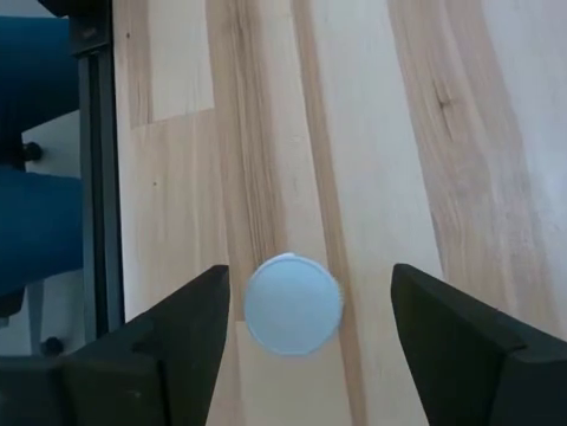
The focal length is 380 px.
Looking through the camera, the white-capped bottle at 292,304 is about 98 mm away.
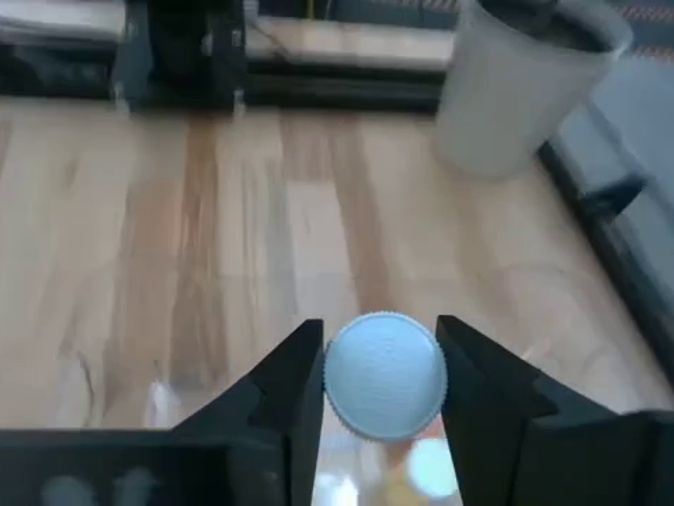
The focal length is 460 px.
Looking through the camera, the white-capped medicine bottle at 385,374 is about 91 mm away.
